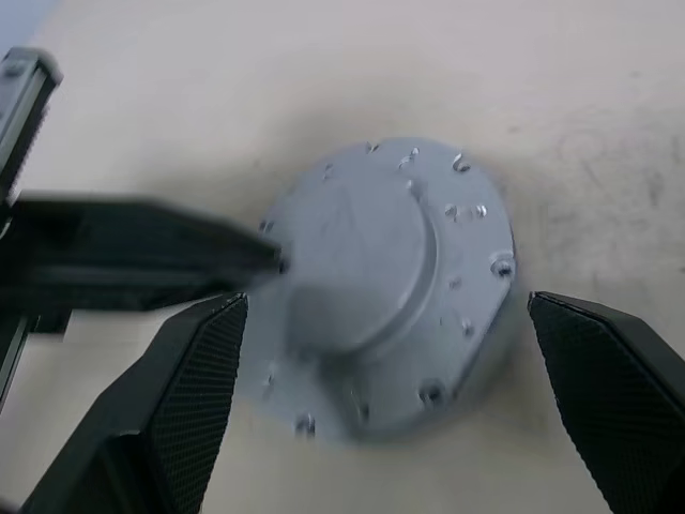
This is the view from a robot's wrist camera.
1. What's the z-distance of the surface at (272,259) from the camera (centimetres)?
Depth: 12.4 centimetres.
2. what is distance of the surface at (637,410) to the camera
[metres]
Depth: 0.064 metres.
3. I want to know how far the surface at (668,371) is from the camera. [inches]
Approximately 2.5 inches.
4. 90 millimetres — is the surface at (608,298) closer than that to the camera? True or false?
false
